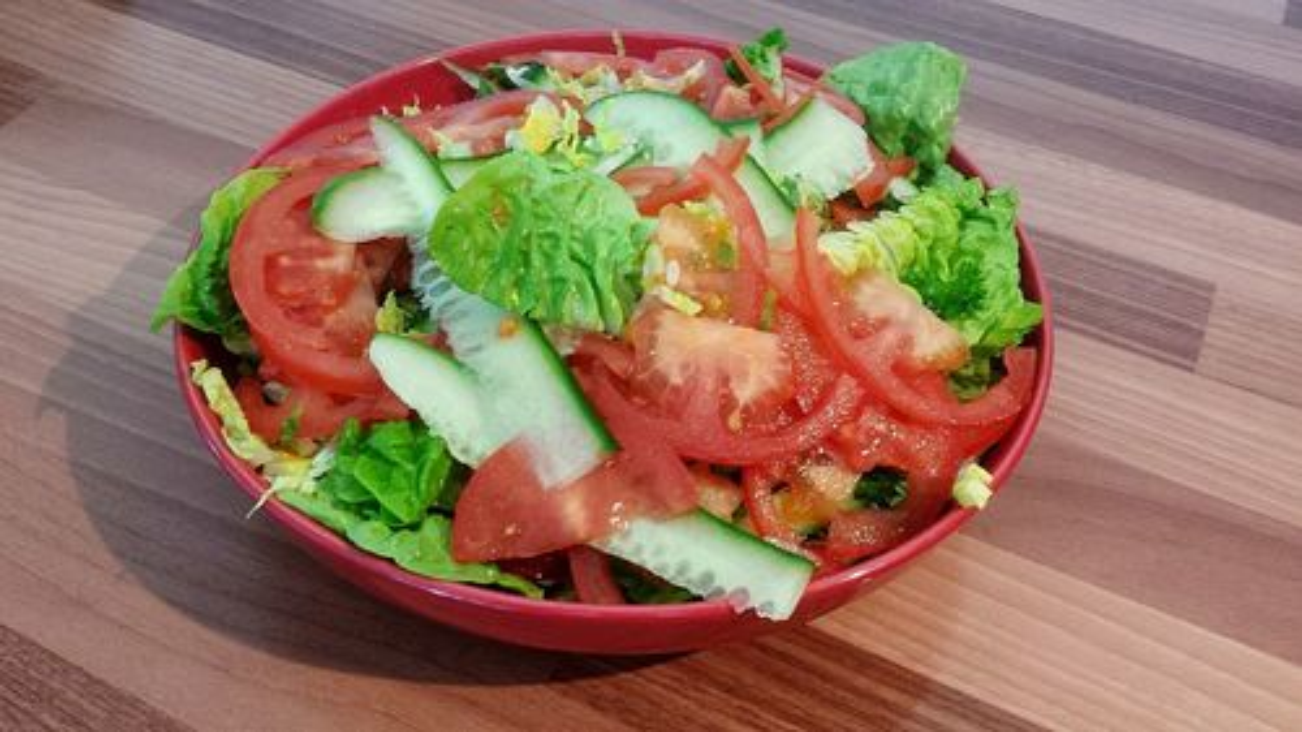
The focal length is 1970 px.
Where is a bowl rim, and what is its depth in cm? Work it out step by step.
Pixel: (571, 608)
Edges: (173, 342), (1032, 428)
Apparent size = sqrt((1032 - 173)^2 + (428 - 342)^2) = 863 px
Real size ≈ 23.6 cm
Distance = focal length * real size / apparent size = 1970 * 23.6 / 863 = 53.9 cm
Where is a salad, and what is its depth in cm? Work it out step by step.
Pixel: (623, 319)
Edges: (154, 326), (1029, 303)
Apparent size = sqrt((1029 - 154)^2 + (326 - 303)^2) = 875 px
Real size ≈ 24.6 cm
Distance = focal length * real size / apparent size = 1970 * 24.6 / 875 = 55.4 cm
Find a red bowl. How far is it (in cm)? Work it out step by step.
Pixel: (535, 610)
Edges: (253, 165), (855, 595)
Apparent size = sqrt((855 - 253)^2 + (595 - 165)^2) = 740 px
Real size ≈ 19.6 cm
Distance = focal length * real size / apparent size = 1970 * 19.6 / 740 = 52.2 cm
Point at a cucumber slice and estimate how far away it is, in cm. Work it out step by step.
Pixel: (522, 381)
Edges: (428, 269), (592, 467)
Apparent size = sqrt((592 - 428)^2 + (467 - 269)^2) = 257 px
Real size ≈ 7.0 cm
Distance = focal length * real size / apparent size = 1970 * 7.0 / 257 = 53.7 cm
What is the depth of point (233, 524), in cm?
60.4
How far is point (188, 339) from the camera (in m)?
0.577
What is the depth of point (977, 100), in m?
0.809
